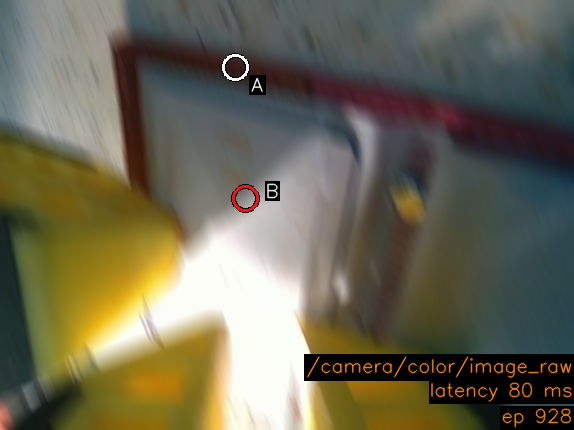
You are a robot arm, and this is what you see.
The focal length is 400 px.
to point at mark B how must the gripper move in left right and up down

0.4 centimetres to the left, 3.2 centimetres up

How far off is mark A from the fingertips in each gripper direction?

0.6 centimetres to the left, 5.9 centimetres up, 1.7 centimetres forward

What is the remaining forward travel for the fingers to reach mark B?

1.0 centimetres

